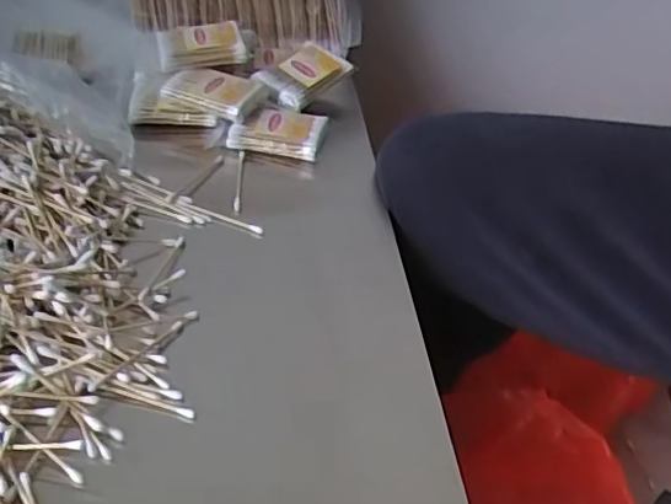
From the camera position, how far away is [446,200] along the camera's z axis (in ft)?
1.608

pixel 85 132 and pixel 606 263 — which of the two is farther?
pixel 85 132

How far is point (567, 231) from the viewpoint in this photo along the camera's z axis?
0.445 m

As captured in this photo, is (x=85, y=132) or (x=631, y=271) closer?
(x=631, y=271)

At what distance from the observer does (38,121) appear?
0.543m

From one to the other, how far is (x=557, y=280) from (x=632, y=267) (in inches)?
1.81

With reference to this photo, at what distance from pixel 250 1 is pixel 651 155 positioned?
0.393 meters

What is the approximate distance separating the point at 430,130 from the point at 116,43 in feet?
1.259

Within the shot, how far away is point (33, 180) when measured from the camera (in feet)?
1.507

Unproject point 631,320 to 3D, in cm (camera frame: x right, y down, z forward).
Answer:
(18.1, 4.2, 43.1)

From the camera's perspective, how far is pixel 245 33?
67.0 cm

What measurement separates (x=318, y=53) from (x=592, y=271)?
32.1 centimetres

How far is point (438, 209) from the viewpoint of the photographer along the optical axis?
49.3cm

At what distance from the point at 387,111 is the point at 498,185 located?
0.365 meters

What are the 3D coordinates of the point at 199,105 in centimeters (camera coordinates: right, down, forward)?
(-11.0, -11.9, 56.9)

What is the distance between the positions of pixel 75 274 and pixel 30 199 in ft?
0.273

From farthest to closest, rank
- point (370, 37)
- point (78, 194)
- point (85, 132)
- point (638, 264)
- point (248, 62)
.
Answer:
point (370, 37) > point (248, 62) > point (85, 132) > point (78, 194) > point (638, 264)

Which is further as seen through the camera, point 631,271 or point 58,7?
point 58,7

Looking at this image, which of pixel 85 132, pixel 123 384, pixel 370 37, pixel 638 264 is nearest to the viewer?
pixel 123 384

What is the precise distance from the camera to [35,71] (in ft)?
1.723

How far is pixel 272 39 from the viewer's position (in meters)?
0.703

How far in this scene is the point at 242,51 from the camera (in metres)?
0.600

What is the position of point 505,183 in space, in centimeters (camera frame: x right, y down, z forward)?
(11.3, -4.5, 46.8)
